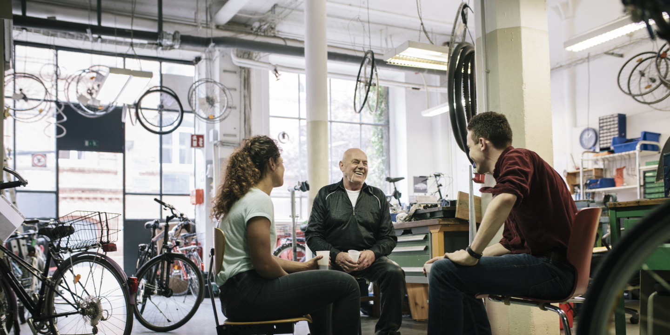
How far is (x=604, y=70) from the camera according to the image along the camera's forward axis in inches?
410

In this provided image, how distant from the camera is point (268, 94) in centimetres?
1146

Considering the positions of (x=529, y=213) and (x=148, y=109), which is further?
(x=148, y=109)

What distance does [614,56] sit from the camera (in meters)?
10.2

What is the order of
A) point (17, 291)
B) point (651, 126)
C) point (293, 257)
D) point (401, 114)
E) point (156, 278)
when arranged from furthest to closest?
point (401, 114) → point (651, 126) → point (293, 257) → point (156, 278) → point (17, 291)

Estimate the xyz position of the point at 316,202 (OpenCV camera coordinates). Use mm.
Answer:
(-130, 245, 3676)

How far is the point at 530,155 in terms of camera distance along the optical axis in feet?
7.30

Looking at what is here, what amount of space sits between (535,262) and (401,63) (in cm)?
458

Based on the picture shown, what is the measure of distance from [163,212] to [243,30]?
4.03 meters

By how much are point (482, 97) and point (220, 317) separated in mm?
3445

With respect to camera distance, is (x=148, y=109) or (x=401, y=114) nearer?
(x=148, y=109)

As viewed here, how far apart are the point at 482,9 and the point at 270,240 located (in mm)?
2419

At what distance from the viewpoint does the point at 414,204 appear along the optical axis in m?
5.36

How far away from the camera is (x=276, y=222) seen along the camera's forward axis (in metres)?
10.5

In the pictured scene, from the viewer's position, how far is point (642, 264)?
4.04ft

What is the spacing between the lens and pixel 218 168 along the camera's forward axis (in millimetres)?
9711

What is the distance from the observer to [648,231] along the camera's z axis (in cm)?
118

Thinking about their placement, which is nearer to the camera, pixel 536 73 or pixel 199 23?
pixel 536 73

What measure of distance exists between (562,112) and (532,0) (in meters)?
8.48

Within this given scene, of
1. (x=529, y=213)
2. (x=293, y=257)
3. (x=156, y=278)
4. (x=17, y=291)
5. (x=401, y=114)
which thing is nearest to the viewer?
(x=529, y=213)

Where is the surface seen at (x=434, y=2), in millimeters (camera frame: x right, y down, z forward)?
(1929, -3204, 10094)

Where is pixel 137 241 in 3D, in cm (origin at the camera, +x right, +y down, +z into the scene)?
(-398, 149, 1045)

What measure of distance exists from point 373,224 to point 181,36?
21.8ft
